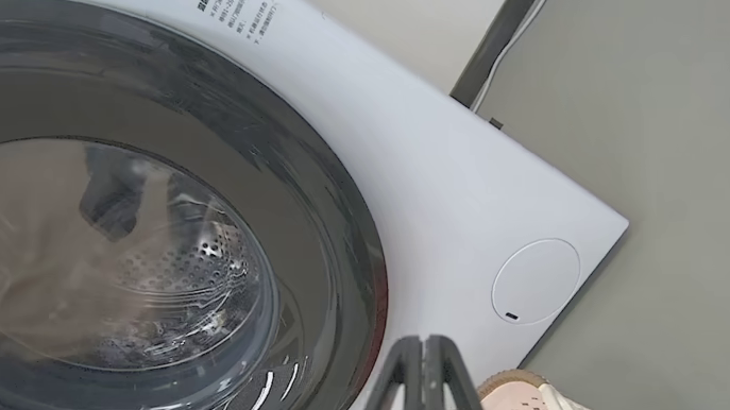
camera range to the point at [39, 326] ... 46.8 cm
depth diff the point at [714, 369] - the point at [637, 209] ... -14.1 cm
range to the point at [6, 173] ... 39.3 cm
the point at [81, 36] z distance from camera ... 34.6 cm
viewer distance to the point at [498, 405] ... 44.3 cm
